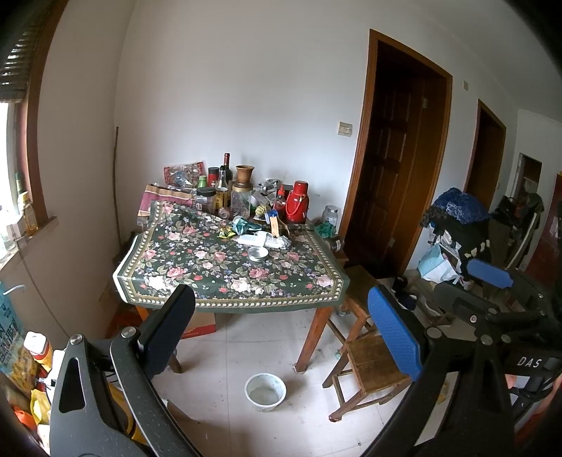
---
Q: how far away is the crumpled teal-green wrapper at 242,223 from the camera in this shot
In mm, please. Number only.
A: 817
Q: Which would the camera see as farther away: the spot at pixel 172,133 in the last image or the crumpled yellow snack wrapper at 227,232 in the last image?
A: spot at pixel 172,133 in the last image
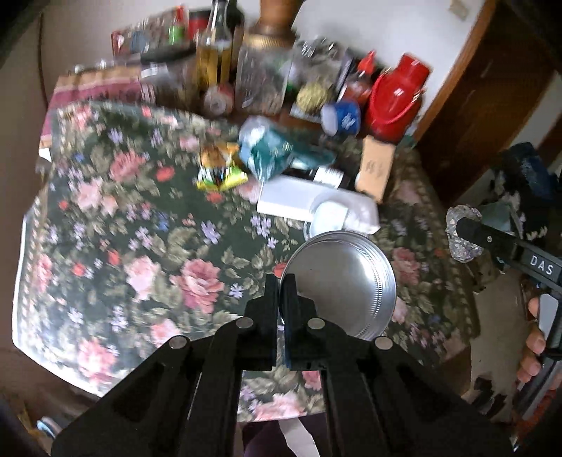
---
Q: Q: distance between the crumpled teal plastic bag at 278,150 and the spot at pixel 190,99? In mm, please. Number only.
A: 213
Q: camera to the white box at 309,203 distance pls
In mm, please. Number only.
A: 260
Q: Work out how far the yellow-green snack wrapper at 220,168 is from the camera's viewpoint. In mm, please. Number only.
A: 258
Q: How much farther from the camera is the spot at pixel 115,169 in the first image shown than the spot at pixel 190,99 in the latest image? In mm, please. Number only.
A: 727
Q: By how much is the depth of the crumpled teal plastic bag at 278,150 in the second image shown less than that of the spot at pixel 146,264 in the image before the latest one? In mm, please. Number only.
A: 373
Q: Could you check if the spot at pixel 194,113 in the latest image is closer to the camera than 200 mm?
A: no
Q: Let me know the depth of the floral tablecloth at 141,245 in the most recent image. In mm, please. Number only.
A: 209
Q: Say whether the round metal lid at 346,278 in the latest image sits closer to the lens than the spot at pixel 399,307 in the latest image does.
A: yes
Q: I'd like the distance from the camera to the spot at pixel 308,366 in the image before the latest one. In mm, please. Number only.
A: 1047
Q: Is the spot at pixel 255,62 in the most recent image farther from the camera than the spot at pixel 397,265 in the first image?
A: no
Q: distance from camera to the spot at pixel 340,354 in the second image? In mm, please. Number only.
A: 62
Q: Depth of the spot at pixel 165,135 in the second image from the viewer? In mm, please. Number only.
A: 290
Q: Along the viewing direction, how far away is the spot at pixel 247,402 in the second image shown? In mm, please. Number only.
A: 153
